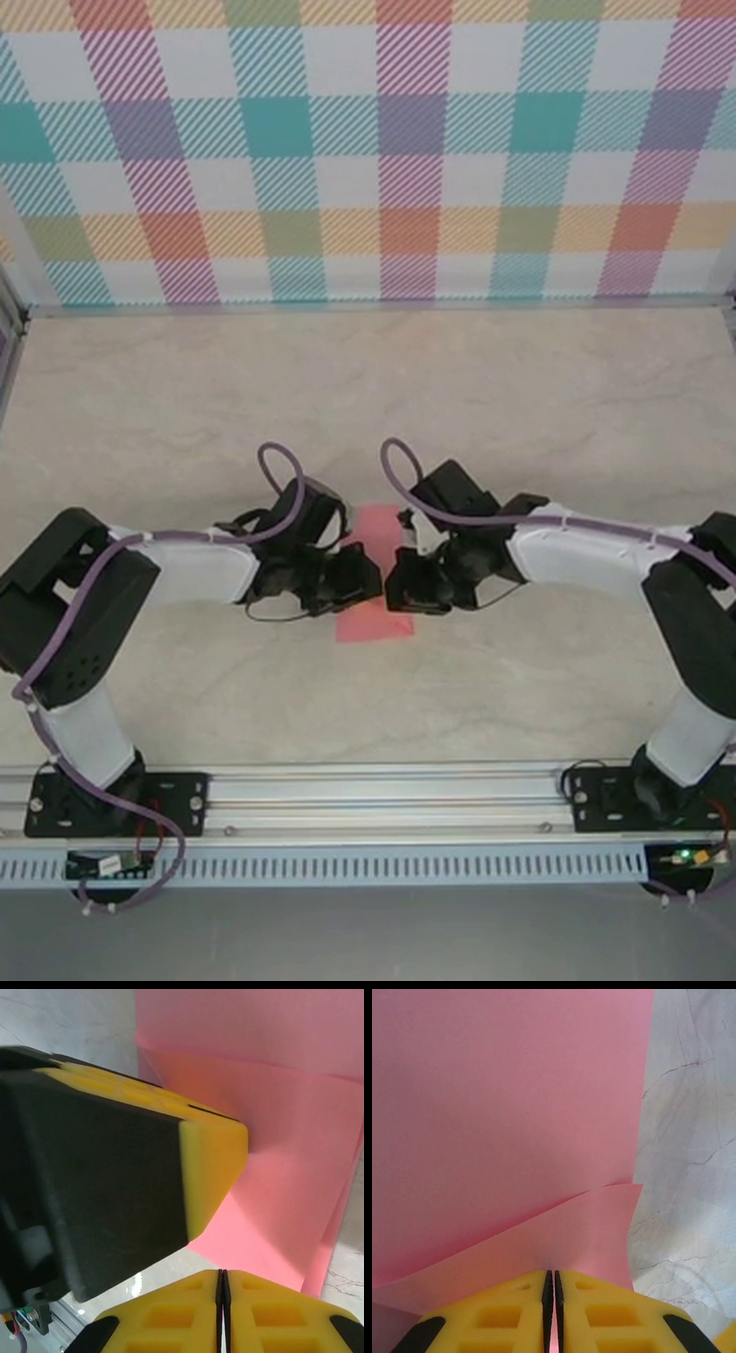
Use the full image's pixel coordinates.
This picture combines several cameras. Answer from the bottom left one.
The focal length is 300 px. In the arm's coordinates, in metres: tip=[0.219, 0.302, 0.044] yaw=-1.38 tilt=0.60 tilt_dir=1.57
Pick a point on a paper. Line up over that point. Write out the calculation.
Paper: at (297, 1201)
Where the gripper would land: (269, 1235)
Offset right in the picture ≈ 0.010 m
Offset up in the picture ≈ 0.017 m
Picture right, in the arm's axes = (cos(yaw), sin(yaw)) = (cos(-1.38), sin(-1.38)) = (0.190, -0.982)
Picture up, in the arm's axes = (-sin(yaw), cos(yaw)) = (0.982, 0.190)
Move = offset right * picture right + offset up * picture up = 0.010 * (0.190, -0.982) + 0.017 * (0.982, 0.190) = (0.019, -0.007) m
New position = tip + move = (0.219, 0.302) + (0.019, -0.007) = (0.238, 0.295) m
Length of the move = sqrt(0.019^2 + (-0.007)^2) = 0.02025 m
Lined up already (within 0.02 m)? 0.02025 >= 0.02, so no
